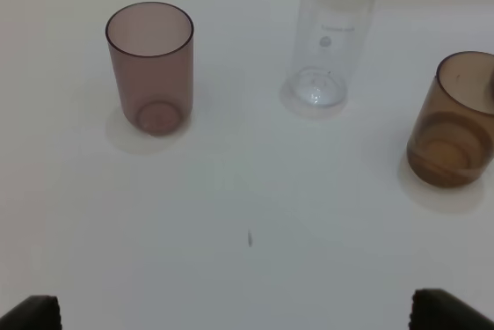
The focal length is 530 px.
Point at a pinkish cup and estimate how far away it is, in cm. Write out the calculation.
Location: (151, 68)
Opposite edges: (149, 2), (149, 135)
Size in pixels = 135 - 2 = 133 px
Physical size ≈ 10.9 cm
Depth = focal length · physical size / size in pixels = 530 · 10.9 / 133 = 43.4 cm
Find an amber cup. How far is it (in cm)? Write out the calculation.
Location: (455, 120)
Opposite edges: (450, 55), (450, 187)
Size in pixels = 187 - 55 = 132 px
Physical size ≈ 10.2 cm
Depth = focal length · physical size / size in pixels = 530 · 10.2 / 132 = 41.0 cm
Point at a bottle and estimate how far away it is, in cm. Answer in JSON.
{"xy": [329, 45], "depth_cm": 44.4}
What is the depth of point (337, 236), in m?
0.399
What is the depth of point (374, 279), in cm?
37.6
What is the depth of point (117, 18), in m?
0.419
